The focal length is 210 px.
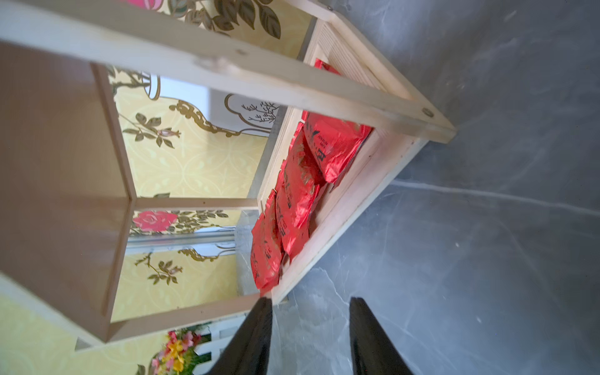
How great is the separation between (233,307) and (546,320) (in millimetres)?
302

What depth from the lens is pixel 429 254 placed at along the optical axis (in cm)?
13.6

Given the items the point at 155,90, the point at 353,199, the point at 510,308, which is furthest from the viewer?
the point at 155,90

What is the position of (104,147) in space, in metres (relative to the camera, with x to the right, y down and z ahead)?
(-0.216, -0.041, 0.225)

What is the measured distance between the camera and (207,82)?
2.48 inches

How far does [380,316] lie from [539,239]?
0.372ft

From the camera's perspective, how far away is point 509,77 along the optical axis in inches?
4.13

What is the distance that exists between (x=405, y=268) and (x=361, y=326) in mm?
91

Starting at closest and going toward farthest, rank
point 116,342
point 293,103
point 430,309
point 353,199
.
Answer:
point 293,103 → point 430,309 → point 353,199 → point 116,342

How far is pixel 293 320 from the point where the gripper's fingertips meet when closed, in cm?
24.3

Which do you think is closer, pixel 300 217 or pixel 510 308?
pixel 510 308

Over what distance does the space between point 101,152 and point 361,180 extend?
0.871 feet

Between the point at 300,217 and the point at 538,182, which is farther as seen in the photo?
the point at 300,217

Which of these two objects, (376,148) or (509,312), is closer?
(509,312)

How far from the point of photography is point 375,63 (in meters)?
0.157

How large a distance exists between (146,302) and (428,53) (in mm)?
831

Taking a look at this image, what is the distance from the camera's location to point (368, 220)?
0.605 feet

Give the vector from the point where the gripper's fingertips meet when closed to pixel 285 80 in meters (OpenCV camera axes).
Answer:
(-0.008, -0.084, -0.025)

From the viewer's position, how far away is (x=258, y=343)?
72 mm

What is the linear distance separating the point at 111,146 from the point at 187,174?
290 millimetres

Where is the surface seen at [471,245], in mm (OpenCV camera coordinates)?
(91, 29, 116)

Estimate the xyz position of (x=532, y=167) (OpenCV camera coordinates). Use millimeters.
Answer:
(104, -9, 96)

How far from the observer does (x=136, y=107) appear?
0.366 m

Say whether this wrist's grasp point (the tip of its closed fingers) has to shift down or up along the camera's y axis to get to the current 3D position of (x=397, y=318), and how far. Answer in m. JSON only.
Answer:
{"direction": "down", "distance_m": 0.038}

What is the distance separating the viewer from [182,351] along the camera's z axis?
0.462 m

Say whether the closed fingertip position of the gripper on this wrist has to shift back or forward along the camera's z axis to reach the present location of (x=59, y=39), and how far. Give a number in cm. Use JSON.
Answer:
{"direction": "back", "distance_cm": 4.6}

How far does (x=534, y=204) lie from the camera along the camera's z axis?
95mm
